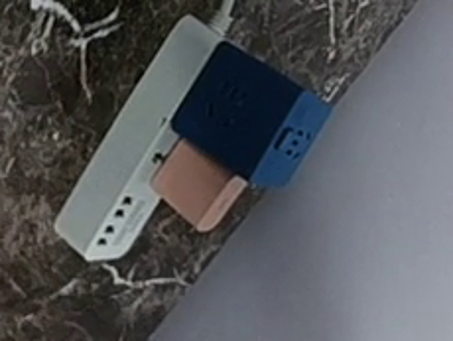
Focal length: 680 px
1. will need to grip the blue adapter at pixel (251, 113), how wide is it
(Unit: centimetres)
It measures about 7.7 cm.
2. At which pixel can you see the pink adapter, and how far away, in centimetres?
(192, 188), 39.6 cm
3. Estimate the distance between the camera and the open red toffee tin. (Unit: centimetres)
I can't spot any open red toffee tin.
